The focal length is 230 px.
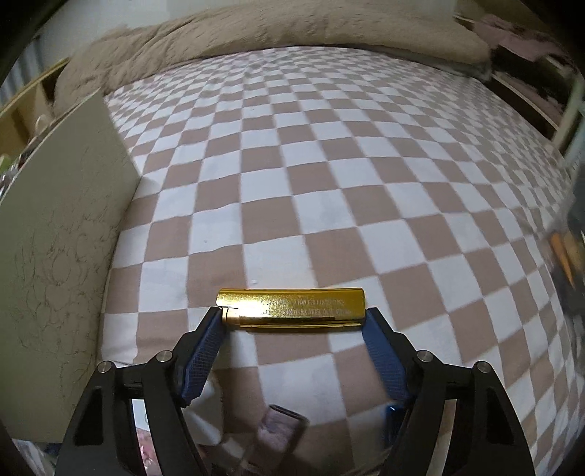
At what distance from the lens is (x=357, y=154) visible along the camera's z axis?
0.734 ft

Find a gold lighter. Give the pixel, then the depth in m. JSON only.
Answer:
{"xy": [290, 307], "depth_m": 0.118}

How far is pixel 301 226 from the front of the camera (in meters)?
0.174

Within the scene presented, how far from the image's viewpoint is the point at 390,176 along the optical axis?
0.205 metres

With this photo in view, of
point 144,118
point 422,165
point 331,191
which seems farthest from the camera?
point 144,118

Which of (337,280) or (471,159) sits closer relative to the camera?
(337,280)

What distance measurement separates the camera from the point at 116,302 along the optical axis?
14.0 cm

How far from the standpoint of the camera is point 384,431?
9.6cm

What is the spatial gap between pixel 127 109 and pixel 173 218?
477 millimetres

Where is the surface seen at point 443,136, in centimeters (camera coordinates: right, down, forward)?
(22.9, -17.7, 25.8)

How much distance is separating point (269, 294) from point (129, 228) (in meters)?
0.166

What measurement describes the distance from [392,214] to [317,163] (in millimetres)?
90

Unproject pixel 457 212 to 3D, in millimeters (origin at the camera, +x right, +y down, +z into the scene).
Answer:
(164, -39, 182)

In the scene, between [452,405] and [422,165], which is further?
[422,165]

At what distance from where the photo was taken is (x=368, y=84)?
0.358 meters

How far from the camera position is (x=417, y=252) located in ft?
0.525

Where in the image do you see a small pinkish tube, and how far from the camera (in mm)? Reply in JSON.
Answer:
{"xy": [279, 420], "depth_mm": 97}

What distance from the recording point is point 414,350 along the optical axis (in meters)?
0.074

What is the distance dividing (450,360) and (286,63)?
66.2cm
